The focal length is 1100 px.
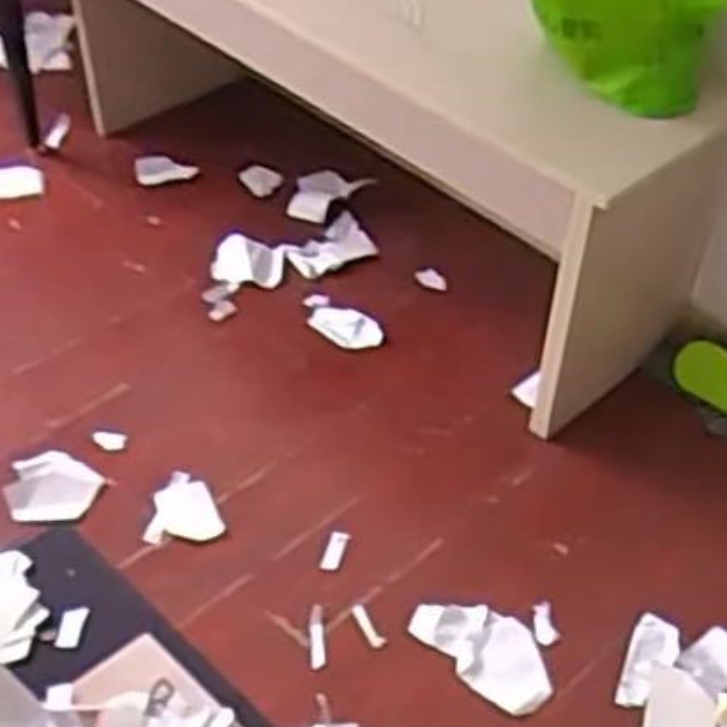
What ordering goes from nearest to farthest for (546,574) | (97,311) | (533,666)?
(533,666) → (546,574) → (97,311)

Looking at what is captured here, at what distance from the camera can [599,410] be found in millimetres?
1885

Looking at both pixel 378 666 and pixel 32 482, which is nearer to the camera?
pixel 378 666

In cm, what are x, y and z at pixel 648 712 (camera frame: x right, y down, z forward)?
(38.9, 47.4, 142.8)

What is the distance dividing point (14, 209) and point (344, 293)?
0.67 meters

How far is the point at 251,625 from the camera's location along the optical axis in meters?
1.52

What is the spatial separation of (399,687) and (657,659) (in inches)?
14.43

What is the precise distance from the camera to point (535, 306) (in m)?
1.95

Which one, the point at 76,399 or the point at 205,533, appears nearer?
the point at 205,533

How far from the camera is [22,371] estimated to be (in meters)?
1.89

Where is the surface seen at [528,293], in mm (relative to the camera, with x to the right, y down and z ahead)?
(295, -121, 1978)

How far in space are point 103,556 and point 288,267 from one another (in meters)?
0.70

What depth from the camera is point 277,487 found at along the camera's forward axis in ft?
5.71

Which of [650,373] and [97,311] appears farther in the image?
[97,311]

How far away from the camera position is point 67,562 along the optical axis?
159.7cm

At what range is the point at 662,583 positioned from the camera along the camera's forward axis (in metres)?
1.72

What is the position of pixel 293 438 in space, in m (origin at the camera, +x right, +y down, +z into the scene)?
(-0.117, 0.130, 1.889)

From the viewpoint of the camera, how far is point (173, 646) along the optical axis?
1.50 m

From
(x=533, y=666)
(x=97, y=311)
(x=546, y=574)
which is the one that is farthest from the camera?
(x=97, y=311)

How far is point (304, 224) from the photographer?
2202mm

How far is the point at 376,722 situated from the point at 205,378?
31.38 inches

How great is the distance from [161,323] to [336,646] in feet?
2.61

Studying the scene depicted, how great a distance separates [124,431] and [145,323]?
13.30 inches
